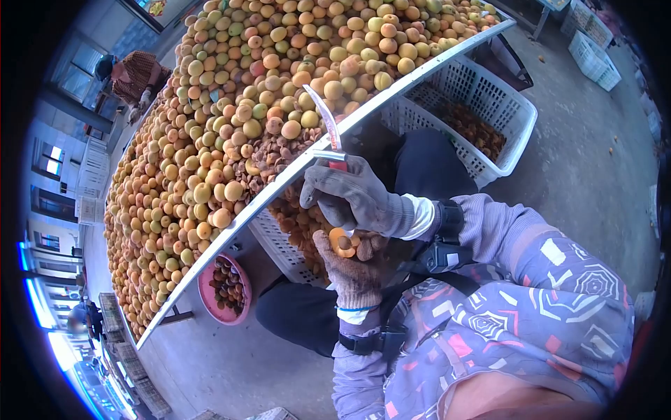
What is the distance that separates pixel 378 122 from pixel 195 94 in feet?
2.275

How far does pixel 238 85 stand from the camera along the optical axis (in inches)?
18.35

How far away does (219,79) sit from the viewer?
444mm

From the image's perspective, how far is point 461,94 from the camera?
0.741 meters

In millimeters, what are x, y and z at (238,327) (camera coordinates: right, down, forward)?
(-556, 629, 851)

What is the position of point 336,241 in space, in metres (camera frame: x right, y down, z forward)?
(-0.016, 0.054, 0.298)

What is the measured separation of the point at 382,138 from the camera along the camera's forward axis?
34.01 inches

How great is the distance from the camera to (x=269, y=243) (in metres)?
0.615

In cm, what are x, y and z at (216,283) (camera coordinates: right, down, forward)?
(-63.7, 39.1, 85.0)

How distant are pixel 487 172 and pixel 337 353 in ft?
2.027

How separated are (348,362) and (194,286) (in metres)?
1.005

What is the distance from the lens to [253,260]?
929 mm

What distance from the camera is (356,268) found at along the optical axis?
0.287 meters

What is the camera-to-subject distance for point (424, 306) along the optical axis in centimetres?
30.6

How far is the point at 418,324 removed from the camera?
289 millimetres
